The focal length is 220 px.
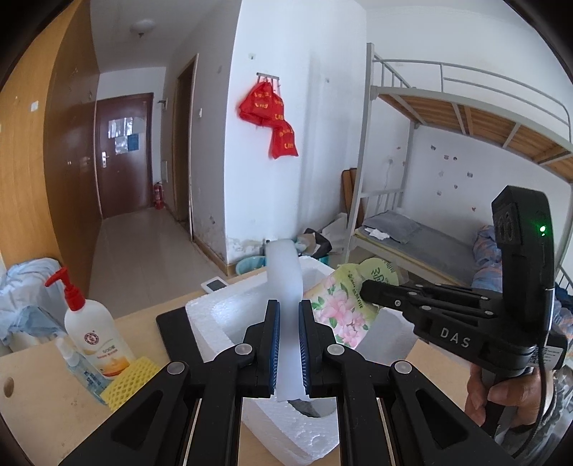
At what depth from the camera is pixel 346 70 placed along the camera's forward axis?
1.630 meters

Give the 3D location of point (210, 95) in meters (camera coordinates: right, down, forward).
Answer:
(-0.601, -1.187, 1.314)

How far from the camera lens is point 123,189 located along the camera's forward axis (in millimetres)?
2789

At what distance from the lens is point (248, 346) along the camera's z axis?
0.079 metres

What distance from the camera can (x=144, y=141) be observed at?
8.891ft

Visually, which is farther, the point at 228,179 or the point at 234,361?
the point at 228,179

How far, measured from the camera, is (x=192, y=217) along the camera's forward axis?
213.8cm

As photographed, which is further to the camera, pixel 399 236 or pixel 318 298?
pixel 399 236

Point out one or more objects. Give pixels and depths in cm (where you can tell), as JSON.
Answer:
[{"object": "pack", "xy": [340, 308], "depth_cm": 13.6}, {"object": "white foam strip", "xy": [284, 276], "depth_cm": 13.2}, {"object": "bunk bed", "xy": [447, 247], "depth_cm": 144.6}, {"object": "black phone", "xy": [175, 333], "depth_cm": 32.6}, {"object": "white foam box", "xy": [229, 312], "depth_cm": 21.3}, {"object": "small spray bottle", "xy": [77, 369]}]

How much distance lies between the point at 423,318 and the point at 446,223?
7.134 ft

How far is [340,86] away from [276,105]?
935mm

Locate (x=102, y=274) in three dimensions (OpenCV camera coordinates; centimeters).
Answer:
(-177.3, 24.0, 153.9)

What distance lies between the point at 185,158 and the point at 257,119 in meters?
1.519

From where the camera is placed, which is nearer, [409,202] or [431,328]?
[431,328]

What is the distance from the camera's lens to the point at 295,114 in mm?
1532

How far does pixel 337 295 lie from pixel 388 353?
0.084m

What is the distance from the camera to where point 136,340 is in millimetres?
304

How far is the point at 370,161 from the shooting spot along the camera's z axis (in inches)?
84.76
